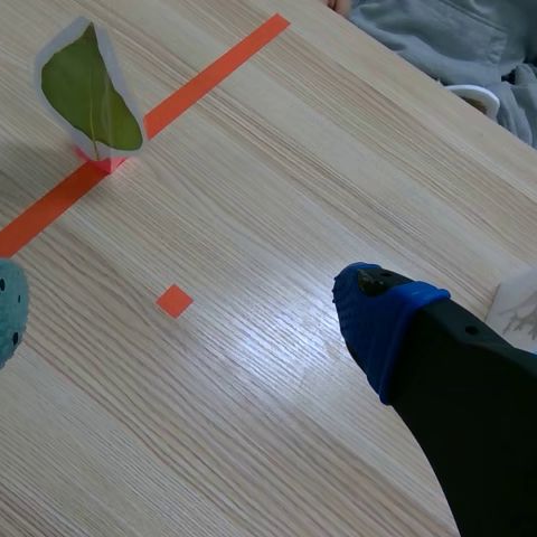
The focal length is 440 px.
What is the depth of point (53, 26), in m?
0.394
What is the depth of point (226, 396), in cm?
29.4
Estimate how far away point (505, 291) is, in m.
0.370
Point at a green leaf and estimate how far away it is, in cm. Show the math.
Location: (76, 84)
Edges: (63, 48), (108, 146)
Span in pixels = sqrt((108 - 63)^2 + (146 - 48)^2) = 108 px
Physical span ≈ 6.9 cm
Distance from the camera = focal length * physical span / span in pixels = 440 * 6.9 / 108 = 28.1 cm
